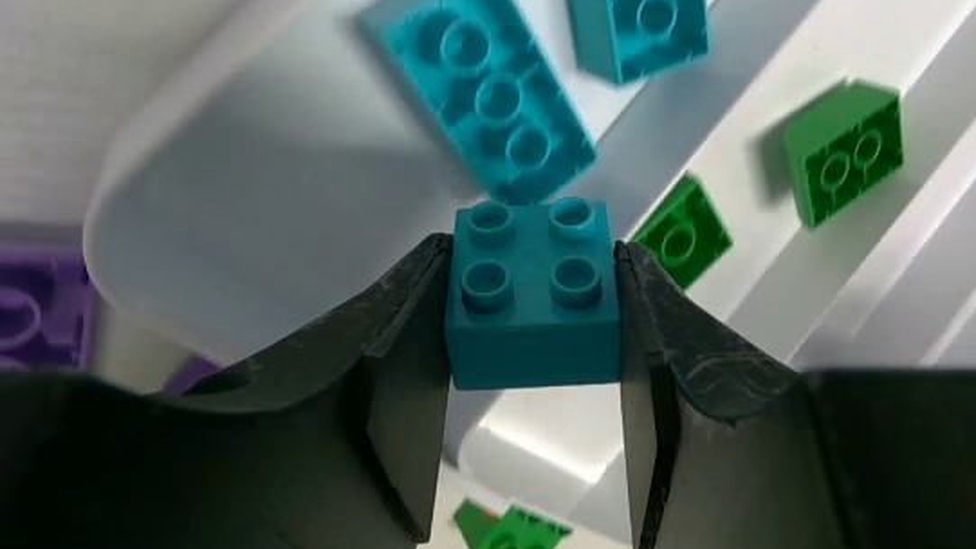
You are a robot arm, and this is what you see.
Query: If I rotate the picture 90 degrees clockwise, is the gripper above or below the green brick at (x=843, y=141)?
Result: Above
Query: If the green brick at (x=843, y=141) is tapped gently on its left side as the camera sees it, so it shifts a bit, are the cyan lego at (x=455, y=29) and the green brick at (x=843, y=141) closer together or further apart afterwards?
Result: Further apart
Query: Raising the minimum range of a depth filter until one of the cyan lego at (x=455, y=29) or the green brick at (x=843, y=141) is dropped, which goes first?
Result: The cyan lego
